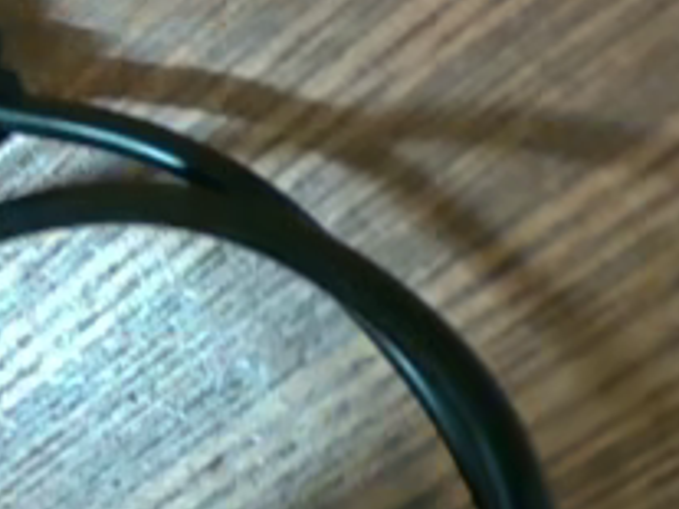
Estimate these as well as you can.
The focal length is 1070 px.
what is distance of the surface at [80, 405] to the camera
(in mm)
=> 107 mm or so.
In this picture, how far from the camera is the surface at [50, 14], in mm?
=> About 101 mm.
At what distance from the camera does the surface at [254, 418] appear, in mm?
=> It's about 102 mm away.
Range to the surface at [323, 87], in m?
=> That's 0.095 m.
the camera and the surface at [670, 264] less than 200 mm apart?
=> yep
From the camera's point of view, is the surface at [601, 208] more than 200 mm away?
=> nope
